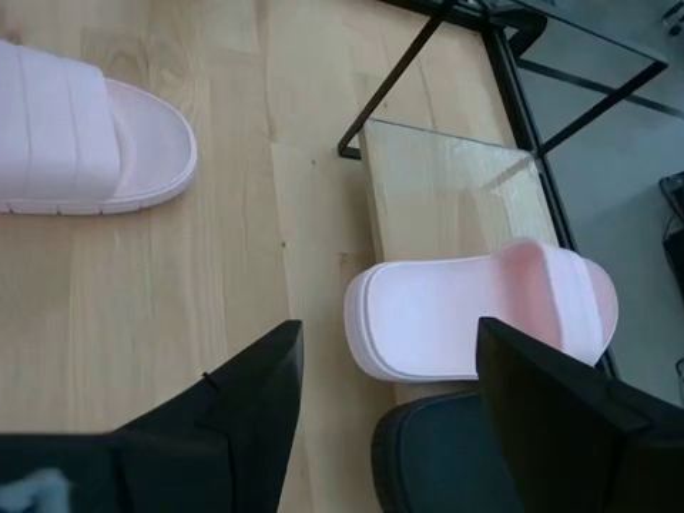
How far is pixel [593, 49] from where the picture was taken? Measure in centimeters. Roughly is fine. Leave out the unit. 262
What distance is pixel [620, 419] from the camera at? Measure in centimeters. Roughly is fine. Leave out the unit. 6
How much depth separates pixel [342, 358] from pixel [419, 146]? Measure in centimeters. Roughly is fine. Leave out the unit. 6
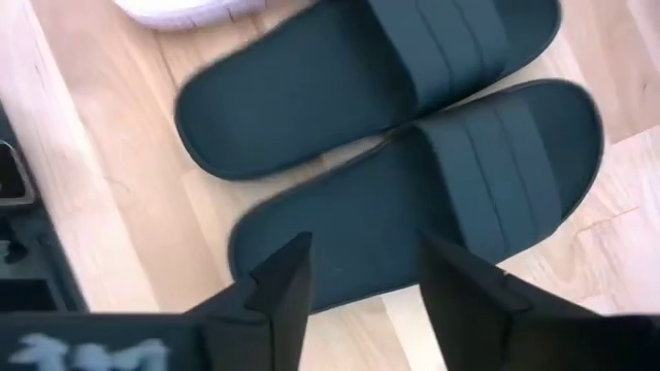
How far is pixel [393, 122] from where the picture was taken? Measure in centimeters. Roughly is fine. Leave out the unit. 20
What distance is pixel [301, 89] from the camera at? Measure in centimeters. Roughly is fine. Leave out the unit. 20
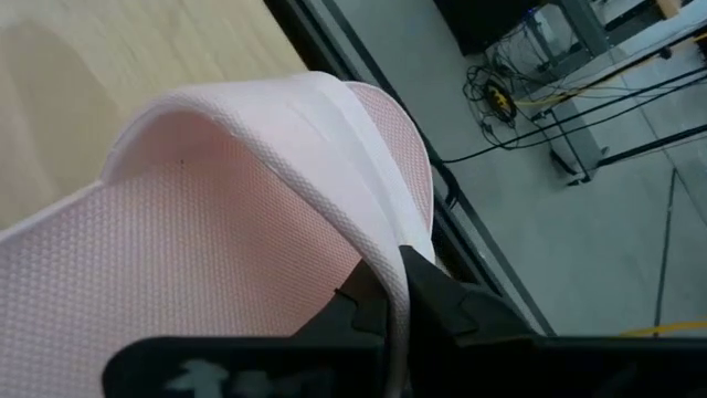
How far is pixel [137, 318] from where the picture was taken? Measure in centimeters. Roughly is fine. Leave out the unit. 11
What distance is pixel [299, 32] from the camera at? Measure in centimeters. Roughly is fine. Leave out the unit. 23
